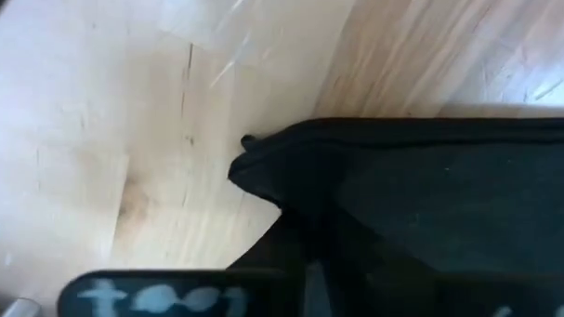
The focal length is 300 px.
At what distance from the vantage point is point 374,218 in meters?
0.101

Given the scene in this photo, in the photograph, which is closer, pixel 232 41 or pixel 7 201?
pixel 232 41

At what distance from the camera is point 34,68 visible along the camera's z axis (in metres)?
0.077

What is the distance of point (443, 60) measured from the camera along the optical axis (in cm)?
7.9

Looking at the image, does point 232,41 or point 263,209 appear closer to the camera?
point 232,41

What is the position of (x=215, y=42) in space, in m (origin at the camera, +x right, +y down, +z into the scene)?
(-0.017, -0.029, 0.075)

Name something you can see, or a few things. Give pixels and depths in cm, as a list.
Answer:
- napkin (452, 204): 9.9 cm

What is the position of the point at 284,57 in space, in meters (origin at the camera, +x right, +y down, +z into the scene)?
(0.001, -0.026, 0.077)

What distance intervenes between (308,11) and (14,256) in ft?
0.418

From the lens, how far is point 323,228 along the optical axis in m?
0.089

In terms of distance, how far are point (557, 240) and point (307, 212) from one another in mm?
95

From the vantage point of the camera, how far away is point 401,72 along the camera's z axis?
8.0 centimetres

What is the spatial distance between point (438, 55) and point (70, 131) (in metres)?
0.103

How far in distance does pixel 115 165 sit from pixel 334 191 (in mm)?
67

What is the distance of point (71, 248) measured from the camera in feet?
0.348

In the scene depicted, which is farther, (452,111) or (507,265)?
(507,265)

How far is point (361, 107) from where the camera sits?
0.084 meters

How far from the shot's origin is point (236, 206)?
0.100m
